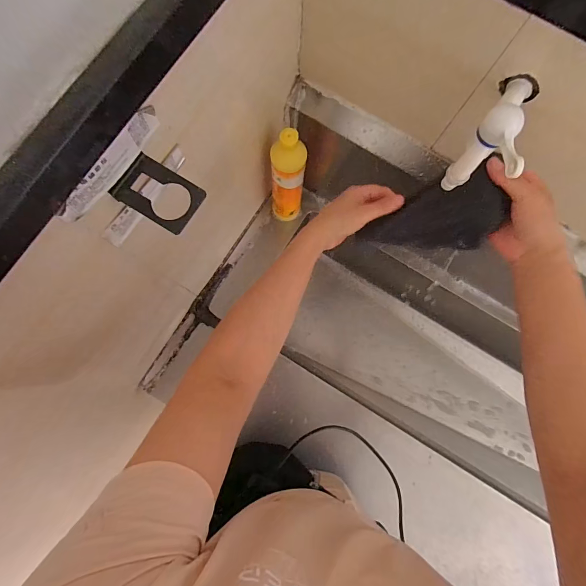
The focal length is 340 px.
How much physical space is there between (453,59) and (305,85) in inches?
8.79

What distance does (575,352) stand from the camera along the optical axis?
32.5 centimetres

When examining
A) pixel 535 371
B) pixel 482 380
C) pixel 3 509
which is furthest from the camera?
pixel 482 380

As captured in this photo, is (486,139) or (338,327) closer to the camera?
(486,139)

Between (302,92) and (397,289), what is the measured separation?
1.844ft

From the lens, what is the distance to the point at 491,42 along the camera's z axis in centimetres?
32.8

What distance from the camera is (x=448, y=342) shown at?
0.907 m

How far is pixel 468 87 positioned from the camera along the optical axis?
0.379m

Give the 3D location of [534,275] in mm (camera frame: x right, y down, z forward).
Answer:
(251, -18, 349)

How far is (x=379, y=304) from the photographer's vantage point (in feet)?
3.001

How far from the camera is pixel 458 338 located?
89.7 cm

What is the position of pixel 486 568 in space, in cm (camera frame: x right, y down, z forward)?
(35.8, 50.9, 62.3)

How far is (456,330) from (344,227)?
61.7 cm

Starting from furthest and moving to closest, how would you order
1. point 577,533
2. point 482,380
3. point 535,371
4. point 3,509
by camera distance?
point 482,380 → point 3,509 → point 535,371 → point 577,533

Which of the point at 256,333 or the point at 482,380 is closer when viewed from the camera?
the point at 256,333

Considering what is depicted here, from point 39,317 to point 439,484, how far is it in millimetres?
706

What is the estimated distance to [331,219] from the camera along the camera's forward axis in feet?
1.388

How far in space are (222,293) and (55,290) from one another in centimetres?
41.3

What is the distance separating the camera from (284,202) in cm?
64.1

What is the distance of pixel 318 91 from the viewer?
509 mm

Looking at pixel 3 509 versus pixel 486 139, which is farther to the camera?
pixel 3 509

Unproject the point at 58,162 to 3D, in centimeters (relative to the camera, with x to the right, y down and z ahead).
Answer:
(-15.1, -8.4, 21.8)

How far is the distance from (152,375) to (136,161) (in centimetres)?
46.9
